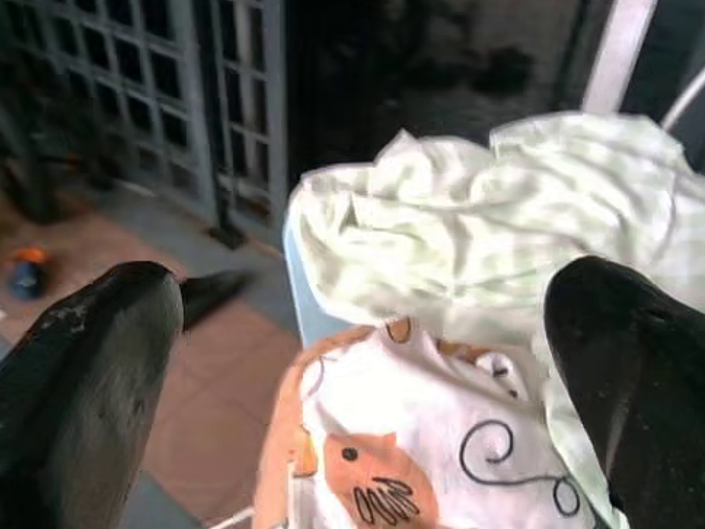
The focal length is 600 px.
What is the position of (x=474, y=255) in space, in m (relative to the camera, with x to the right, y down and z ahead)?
(0.068, -0.005, 0.338)

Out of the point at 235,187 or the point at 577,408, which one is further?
the point at 235,187

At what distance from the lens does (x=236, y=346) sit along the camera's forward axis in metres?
0.97

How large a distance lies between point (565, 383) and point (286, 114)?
0.90 m

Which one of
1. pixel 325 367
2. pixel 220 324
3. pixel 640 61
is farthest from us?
pixel 220 324

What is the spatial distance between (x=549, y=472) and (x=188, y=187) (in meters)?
1.01

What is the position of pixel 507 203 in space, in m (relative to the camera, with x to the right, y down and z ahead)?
(0.089, -0.035, 0.345)

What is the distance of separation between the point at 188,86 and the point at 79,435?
100.8 cm

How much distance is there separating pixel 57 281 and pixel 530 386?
98.0 centimetres

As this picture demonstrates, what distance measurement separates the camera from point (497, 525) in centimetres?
22.0

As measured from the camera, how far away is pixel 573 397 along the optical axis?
99mm

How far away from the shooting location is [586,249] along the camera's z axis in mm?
316

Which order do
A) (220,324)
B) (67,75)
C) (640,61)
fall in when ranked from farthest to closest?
1. (67,75)
2. (220,324)
3. (640,61)

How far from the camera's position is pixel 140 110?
1105 mm

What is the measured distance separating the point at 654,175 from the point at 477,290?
0.12m

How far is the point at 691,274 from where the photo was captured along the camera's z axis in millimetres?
297

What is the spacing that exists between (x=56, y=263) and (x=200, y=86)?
0.42 m

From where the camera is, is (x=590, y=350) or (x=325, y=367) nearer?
(x=590, y=350)

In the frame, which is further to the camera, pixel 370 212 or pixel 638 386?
pixel 370 212

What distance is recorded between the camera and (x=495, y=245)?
0.34 m

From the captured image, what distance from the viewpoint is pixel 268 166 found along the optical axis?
1014 millimetres

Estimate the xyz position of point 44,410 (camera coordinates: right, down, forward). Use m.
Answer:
(-0.031, 0.015, 0.059)

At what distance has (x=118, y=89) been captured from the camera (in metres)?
1.11
